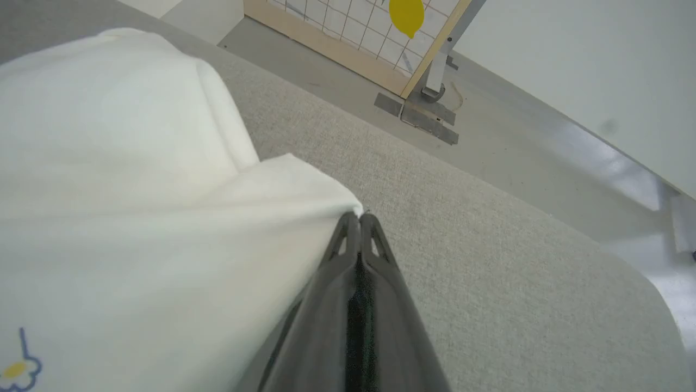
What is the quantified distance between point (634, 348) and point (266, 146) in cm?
32.4

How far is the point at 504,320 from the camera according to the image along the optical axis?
0.17m

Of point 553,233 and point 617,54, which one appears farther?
point 617,54

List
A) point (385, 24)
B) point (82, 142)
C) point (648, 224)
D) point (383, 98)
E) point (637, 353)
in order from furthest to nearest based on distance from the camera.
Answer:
point (648, 224)
point (383, 98)
point (385, 24)
point (637, 353)
point (82, 142)

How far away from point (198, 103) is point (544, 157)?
0.96 meters

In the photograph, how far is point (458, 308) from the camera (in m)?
0.17

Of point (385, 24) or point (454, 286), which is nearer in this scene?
point (454, 286)

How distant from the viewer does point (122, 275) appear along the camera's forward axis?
0.11 meters

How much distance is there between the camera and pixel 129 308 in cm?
10.6

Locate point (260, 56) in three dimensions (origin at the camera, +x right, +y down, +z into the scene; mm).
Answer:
(-218, -345, 662)

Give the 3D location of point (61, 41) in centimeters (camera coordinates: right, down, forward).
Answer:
(-18.3, -9.8, 15.9)

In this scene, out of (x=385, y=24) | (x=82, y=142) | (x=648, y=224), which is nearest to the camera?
(x=82, y=142)

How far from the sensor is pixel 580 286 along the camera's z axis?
0.21 meters

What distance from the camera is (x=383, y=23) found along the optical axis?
1.903ft

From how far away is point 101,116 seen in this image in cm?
11.8

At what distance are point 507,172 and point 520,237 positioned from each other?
63.3 centimetres

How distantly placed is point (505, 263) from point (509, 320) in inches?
1.52

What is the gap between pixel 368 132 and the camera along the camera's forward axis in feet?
0.69

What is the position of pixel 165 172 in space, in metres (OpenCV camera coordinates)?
(-0.091, -0.011, 0.131)

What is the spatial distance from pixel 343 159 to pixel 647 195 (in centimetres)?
126.1

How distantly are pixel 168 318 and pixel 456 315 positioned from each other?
5.97 inches

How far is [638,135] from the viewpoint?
741 millimetres

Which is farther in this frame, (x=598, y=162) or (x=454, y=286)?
(x=598, y=162)
